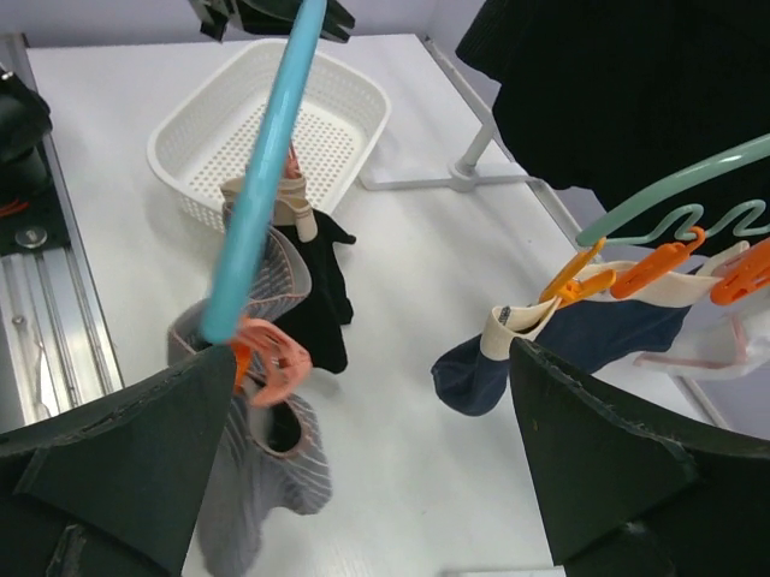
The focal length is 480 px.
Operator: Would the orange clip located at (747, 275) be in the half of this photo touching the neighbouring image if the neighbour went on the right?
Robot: Yes
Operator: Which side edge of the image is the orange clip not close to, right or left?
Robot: Left
